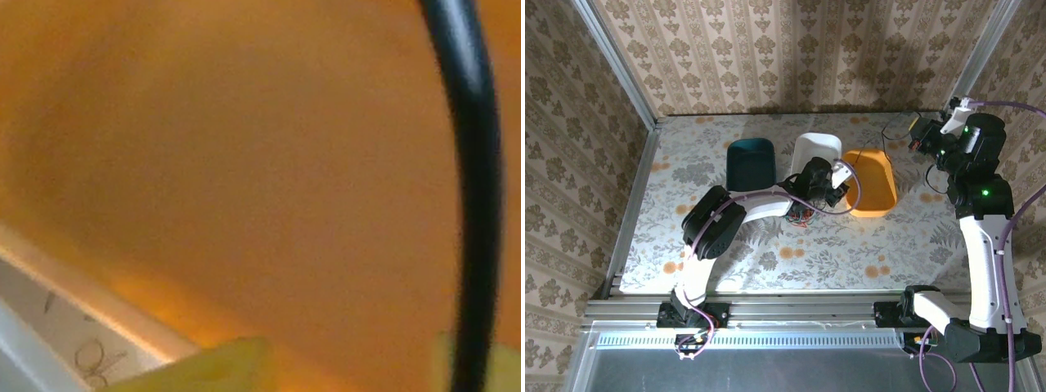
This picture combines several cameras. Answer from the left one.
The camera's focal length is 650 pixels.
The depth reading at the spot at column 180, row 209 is 0.214 m.
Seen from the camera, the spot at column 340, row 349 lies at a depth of 0.186 m.
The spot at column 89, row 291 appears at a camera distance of 0.137 m.
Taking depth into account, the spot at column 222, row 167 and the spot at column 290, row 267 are 0.043 m apart.
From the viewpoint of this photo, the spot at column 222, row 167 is 0.219 m away.
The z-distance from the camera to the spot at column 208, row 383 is 0.081 m.
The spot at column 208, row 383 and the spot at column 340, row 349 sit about 0.112 m from each other.
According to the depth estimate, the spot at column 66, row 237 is 0.214 m from the camera.
